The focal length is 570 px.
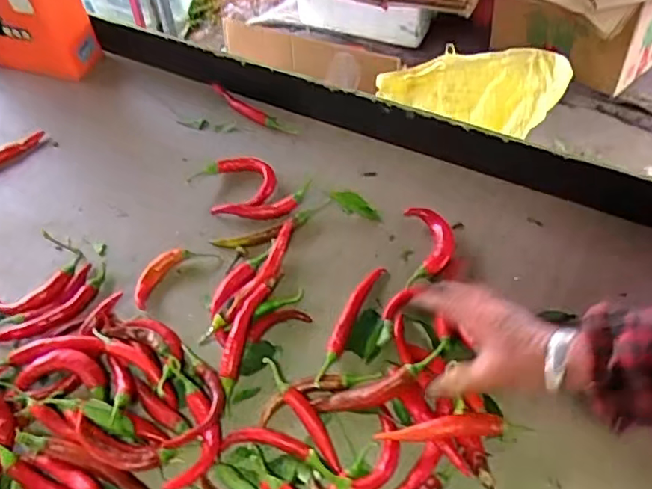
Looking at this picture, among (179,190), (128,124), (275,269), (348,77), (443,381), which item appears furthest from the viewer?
(348,77)

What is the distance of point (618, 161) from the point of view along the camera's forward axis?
67.72 inches

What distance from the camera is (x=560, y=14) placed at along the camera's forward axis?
173.5cm

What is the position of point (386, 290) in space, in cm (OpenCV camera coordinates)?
(6.4, 4.8, 60.5)

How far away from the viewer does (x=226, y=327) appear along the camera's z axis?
57.8 cm

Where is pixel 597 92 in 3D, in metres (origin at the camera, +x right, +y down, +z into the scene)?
(0.865, -0.484, 1.827)

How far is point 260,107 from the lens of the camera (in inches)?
31.17

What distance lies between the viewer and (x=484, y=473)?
1.534ft

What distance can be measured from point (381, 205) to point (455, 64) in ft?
1.645

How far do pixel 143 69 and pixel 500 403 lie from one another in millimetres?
690

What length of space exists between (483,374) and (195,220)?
0.378 m

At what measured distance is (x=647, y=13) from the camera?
1689 mm

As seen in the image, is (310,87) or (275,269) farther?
(310,87)

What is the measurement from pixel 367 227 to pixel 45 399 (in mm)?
370

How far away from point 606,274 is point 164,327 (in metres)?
0.459

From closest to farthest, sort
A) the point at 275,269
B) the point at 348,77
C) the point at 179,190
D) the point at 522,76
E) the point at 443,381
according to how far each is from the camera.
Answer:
the point at 443,381
the point at 275,269
the point at 179,190
the point at 522,76
the point at 348,77

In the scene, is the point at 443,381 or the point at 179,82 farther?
the point at 179,82

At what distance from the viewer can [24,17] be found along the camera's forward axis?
2.617ft

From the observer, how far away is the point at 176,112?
0.809m

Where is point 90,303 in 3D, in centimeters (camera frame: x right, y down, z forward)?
(-25.9, 6.5, 63.1)

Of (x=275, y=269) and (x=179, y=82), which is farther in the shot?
(x=179, y=82)

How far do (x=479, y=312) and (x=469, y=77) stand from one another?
2.162 ft

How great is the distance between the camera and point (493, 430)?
0.482m
